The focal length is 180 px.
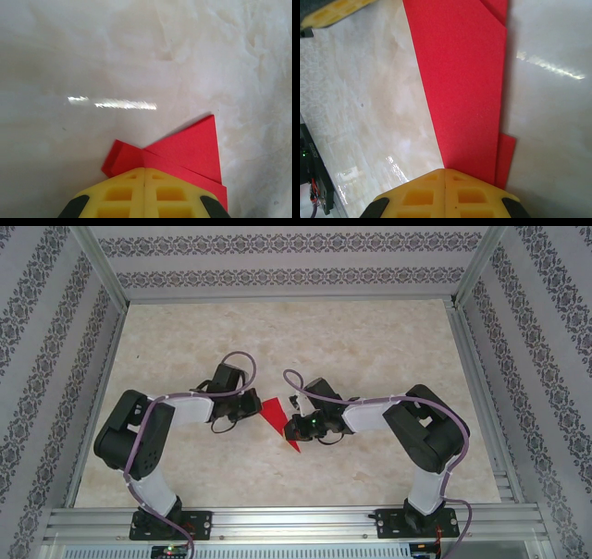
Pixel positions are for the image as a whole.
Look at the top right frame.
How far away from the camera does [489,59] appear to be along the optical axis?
6.7cm

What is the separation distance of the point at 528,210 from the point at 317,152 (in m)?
0.356

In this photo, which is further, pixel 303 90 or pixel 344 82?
pixel 303 90

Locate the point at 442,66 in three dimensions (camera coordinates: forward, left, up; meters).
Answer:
(0.082, 0.002, 0.020)

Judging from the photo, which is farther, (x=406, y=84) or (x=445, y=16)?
(x=406, y=84)

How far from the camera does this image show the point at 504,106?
69mm

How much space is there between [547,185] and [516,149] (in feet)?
0.050

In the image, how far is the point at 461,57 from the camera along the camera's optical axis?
74 millimetres

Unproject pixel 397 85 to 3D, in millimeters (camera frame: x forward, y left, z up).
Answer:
(115, 31, 17)

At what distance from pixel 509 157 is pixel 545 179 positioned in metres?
0.014

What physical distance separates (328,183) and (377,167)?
192 mm

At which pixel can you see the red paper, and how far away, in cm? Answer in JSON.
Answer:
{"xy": [459, 81], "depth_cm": 7.7}

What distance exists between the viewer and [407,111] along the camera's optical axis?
0.112 m

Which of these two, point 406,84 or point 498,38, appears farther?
point 406,84

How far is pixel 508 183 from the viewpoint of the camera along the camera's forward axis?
7.2cm

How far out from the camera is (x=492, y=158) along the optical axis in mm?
73

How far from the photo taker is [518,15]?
2.39 inches

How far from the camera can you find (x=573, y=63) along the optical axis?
52mm
